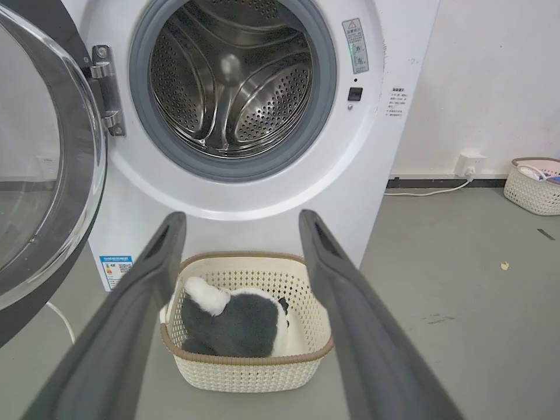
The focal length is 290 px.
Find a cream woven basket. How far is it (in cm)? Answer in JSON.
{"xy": [268, 272], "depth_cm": 63.5}
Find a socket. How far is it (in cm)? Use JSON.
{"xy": [471, 159], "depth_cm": 112.6}
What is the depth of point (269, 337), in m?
0.504
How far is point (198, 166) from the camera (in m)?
0.542
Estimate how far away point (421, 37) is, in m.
0.425
